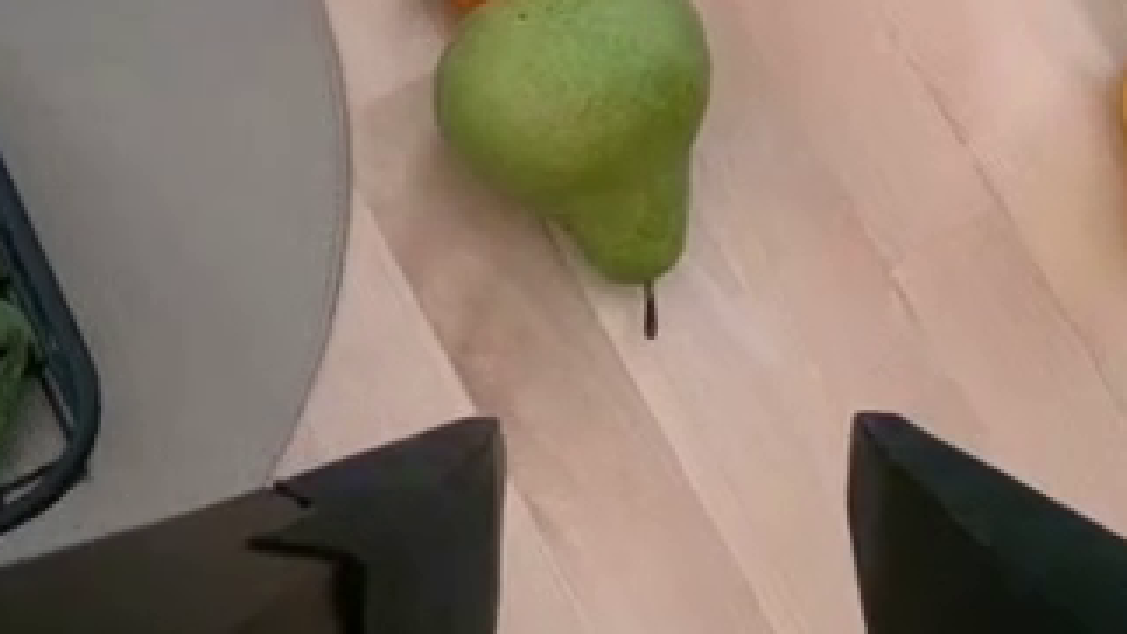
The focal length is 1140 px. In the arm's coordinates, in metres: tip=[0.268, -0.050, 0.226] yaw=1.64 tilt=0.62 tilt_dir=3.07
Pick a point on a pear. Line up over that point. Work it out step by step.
Pear: at (579, 106)
Spot straight below the gripper: (502, 538)
Offset right in the picture ≈ 0.015 m
Offset up in the picture ≈ 0.110 m
Picture right, in the arm's axes = (cos(yaw), sin(yaw)) = (cos(1.64), sin(1.64)) = (-0.069, 0.998)
Picture up, in the arm's axes = (-sin(yaw), cos(yaw)) = (-0.998, -0.069)
Move = offset right × picture right + offset up × picture up = 0.015 × (-0.069, 0.998) + 0.110 × (-0.998, -0.069) = (-0.111, 0.007) m
Goal = tip + move = (0.268, -0.050) + (-0.111, 0.007) = (0.157, -0.043) m
Distance to move = √((-0.111)² + 0.007²) = 0.111 m
Lined up already (within 0.02 m)? 0.111 ≥ 0.02, so no
